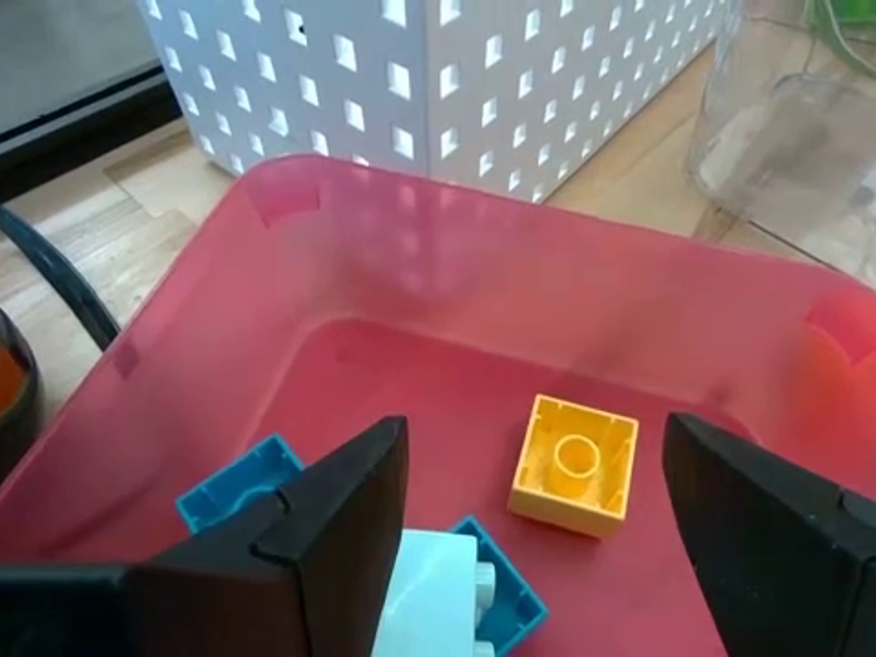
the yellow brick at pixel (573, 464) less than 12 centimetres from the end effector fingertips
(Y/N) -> Y.
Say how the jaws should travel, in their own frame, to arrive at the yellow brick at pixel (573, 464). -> Right: 1.5 centimetres; down: 4.0 centimetres; forward: 5.5 centimetres.
